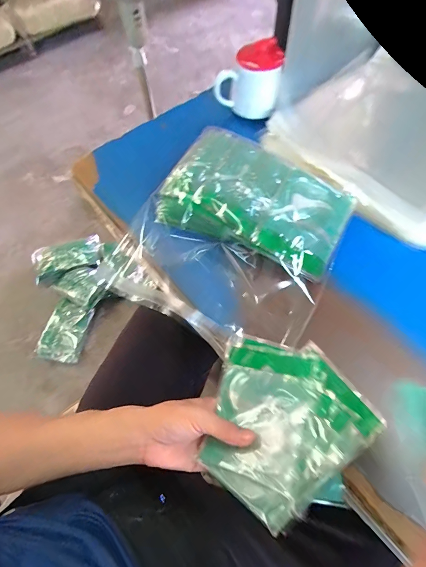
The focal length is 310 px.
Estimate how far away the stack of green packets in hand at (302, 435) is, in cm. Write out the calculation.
Endpoints: (230, 342), (353, 460)
Actual size ≈ 18.6 cm
Size in pixels = √((353 - 230)² + (460 - 342)²) = 170 px
Depth = focal length · actual size / size in pixels = 310 · 18.6 / 170 = 33.9 cm
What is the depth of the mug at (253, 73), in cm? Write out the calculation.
Endpoints: (258, 39), (258, 120)
Actual size ≈ 13.9 cm
Size in pixels = 120 - 39 = 81 px
Depth = focal length · actual size / size in pixels = 310 · 13.9 / 81 = 53.2 cm
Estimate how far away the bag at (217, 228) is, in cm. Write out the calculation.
Endpoints: (138, 212), (314, 309)
Actual size ≈ 28.0 cm
Size in pixels = √((314 - 138)² + (309 - 212)²) = 201 px
Depth = focal length · actual size / size in pixels = 310 · 28.0 / 201 = 43.2 cm
